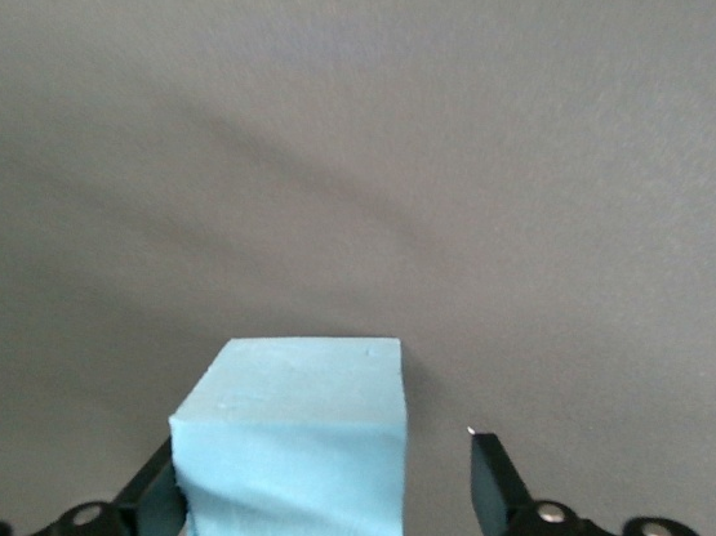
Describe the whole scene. A plain grey-brown surface fills most of the view, with soft shadows across it. At the bottom, a pale blue block with flat faces sits between two dark gripper fingers. The fingers are open, with a gap between the block and the right one.
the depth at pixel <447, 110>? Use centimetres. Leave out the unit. 15.9
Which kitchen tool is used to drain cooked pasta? A colander
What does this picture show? A light blue block sits between the black fingers of a gripper, over a plain grey surface.
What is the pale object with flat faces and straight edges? It is a light blue block.
